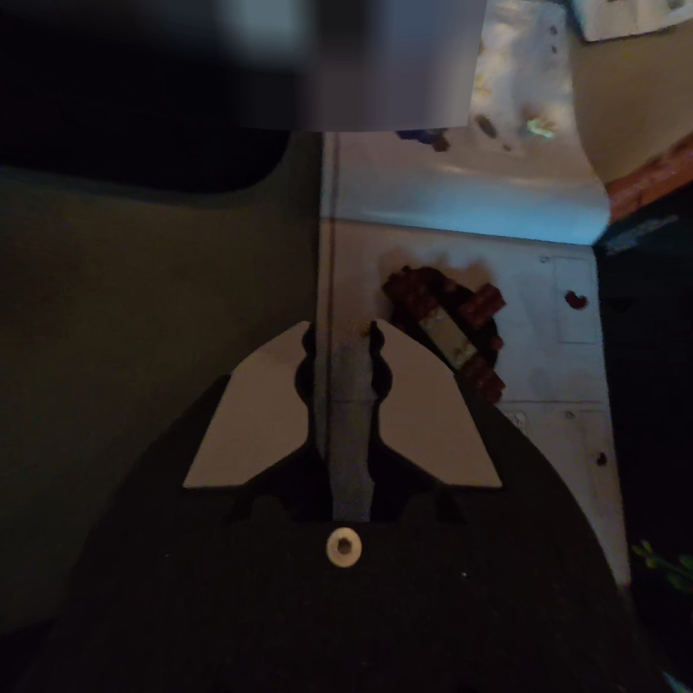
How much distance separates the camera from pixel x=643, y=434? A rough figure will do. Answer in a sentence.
It's roughly 15 centimetres from the lens.
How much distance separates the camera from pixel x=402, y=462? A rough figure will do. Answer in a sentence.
It's roughly 7 centimetres from the lens.
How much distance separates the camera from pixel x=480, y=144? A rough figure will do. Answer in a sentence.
It's roughly 18 centimetres from the lens.
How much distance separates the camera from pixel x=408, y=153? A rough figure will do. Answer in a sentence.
It's roughly 17 centimetres from the lens.
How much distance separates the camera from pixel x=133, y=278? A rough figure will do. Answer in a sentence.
It's roughly 14 centimetres from the lens.
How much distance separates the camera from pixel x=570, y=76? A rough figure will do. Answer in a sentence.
It's roughly 21 centimetres from the lens.
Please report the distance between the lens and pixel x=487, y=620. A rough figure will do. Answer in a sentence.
I'd say 4 centimetres.
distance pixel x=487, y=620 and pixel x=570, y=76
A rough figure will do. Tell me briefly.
Around 32 centimetres, point to point.
